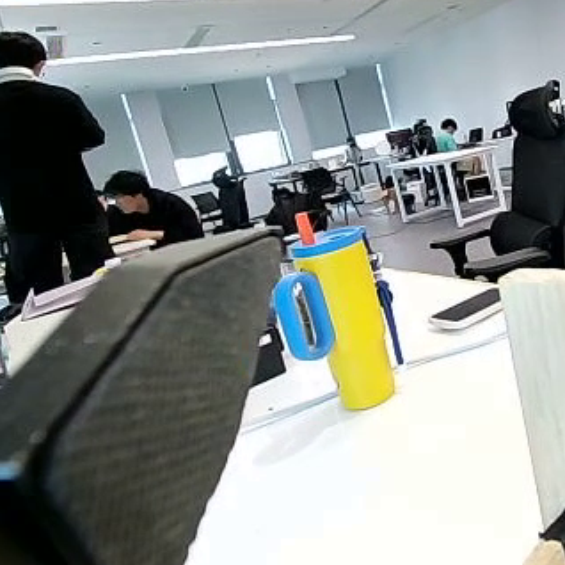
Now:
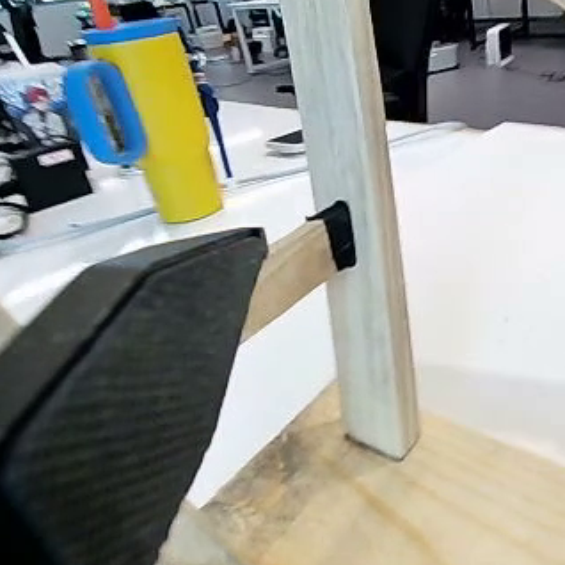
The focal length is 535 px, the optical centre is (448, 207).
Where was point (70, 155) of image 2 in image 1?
[269, 338]
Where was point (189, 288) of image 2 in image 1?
on the gripper
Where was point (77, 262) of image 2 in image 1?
[270, 450]
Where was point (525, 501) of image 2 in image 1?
out of view
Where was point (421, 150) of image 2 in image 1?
out of view
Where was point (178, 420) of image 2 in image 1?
on the gripper
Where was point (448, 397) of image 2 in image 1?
out of view
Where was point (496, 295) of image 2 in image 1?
out of view
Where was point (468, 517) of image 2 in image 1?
out of view
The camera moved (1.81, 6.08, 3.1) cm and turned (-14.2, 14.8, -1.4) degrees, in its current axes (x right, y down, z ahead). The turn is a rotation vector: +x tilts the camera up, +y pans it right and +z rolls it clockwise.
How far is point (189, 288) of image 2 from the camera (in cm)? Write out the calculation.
Match in image 1: it moves with the camera, so can't triangulate
Estimated depth ≈ 7.2 cm
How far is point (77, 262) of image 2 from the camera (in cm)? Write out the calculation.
Match in image 1: (270, 450)
Lens distortion: small
With the camera's turn undone = (270, 450) rotated by (14.2, -14.8, 1.4) degrees = (116, 317)
Disparity in y = 317 − 262 = 55 px
Pixels from centre = 317 − 207 = 110 px
Depth = (focal length × move down − pixels from centre × move ahead) ÷ disparity = (535 × 6.08 − 110 × 3.1) ÷ 55 = (3252.8 − 341) ÷ 55 = 2911.8 ÷ 55 = 52.9 cm
